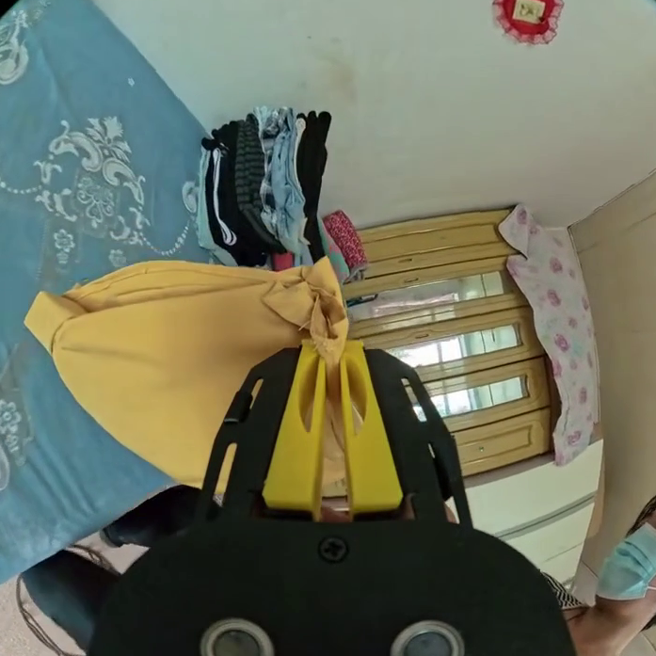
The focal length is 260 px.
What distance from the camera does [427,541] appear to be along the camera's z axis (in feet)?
0.14

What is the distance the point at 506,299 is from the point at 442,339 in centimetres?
73.6

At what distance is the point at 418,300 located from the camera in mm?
2258

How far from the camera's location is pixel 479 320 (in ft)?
7.08

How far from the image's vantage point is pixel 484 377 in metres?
2.12

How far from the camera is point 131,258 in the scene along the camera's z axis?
53.7cm

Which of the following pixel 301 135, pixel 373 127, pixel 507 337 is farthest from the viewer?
pixel 507 337

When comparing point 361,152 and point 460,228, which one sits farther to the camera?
point 460,228

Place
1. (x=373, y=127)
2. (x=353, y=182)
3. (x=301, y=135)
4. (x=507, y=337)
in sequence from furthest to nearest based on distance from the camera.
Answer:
(x=507, y=337), (x=353, y=182), (x=373, y=127), (x=301, y=135)

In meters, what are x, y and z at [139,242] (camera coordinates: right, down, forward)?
(-0.495, -0.235, 0.578)

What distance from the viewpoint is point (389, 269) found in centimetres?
227.8

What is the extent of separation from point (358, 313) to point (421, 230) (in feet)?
3.20

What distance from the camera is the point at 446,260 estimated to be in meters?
2.20

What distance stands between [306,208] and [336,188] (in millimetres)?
1032

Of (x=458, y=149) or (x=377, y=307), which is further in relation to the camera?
(x=377, y=307)

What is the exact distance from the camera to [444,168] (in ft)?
5.13

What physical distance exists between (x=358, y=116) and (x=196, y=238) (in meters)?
0.98

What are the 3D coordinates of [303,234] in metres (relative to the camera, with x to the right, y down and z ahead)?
(-0.102, -0.390, 1.068)

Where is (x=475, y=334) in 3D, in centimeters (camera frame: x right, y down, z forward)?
(133.1, 4.1, 216.3)

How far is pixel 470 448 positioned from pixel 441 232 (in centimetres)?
198.9

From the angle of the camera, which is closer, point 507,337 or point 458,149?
point 458,149

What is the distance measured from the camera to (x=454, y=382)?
216.0 centimetres

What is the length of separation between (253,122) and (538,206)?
2.87 metres
